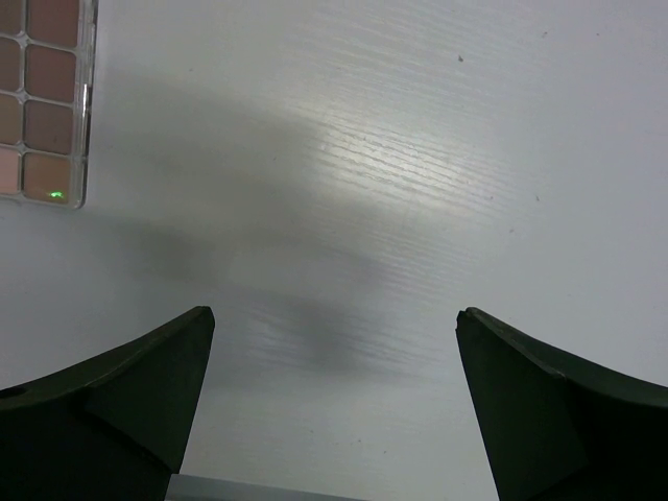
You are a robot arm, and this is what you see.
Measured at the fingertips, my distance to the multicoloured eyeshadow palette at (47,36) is 15.8cm.
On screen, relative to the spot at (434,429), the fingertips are higher.
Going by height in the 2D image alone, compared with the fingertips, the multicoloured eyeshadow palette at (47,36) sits higher.
